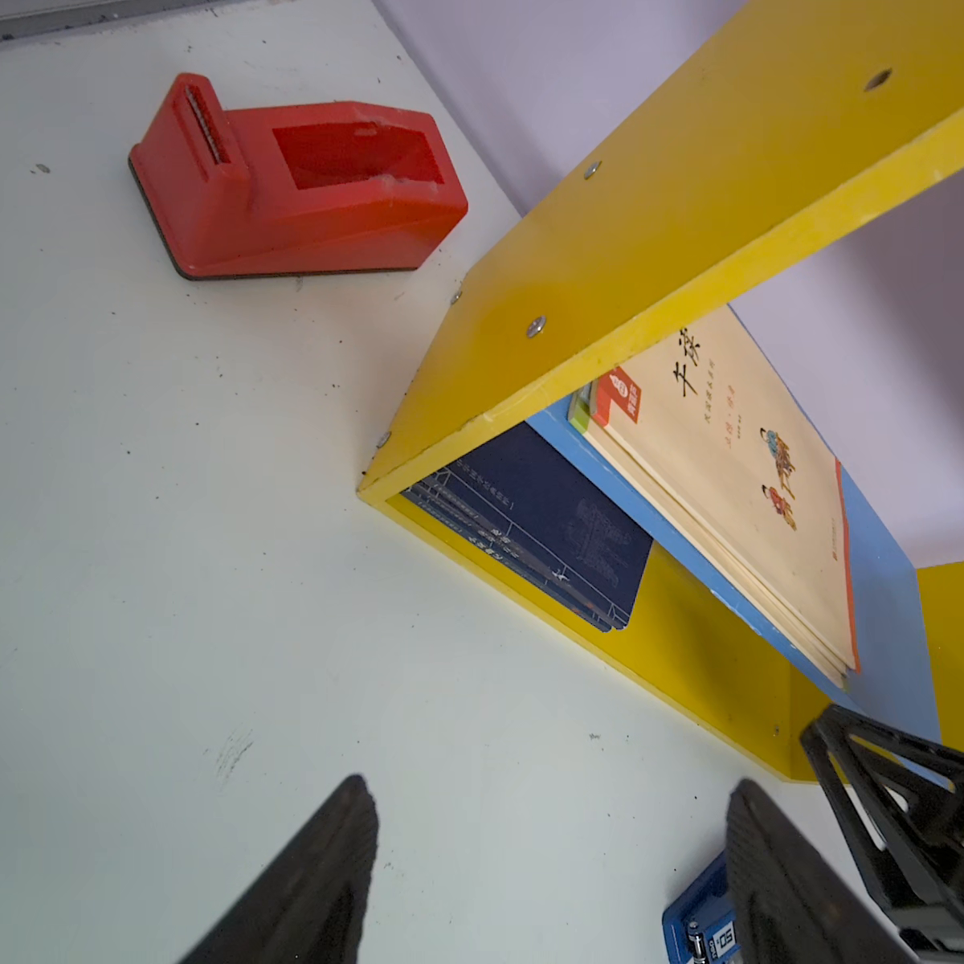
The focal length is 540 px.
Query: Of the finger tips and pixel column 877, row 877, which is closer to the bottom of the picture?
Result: Pixel column 877, row 877.
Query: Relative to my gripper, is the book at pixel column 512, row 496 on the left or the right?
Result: Left.
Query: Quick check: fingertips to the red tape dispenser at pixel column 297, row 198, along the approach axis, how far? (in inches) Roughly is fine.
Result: 9 in.
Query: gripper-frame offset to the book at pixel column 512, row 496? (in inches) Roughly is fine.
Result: Left 1 in; down 3 in; forward 10 in.
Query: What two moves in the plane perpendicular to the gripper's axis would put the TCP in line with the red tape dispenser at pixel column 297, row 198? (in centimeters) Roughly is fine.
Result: Left 12 cm; up 9 cm.
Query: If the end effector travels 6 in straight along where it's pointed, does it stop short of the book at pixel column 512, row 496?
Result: Yes.
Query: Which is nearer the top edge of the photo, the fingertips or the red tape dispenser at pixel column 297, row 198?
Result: The red tape dispenser at pixel column 297, row 198.
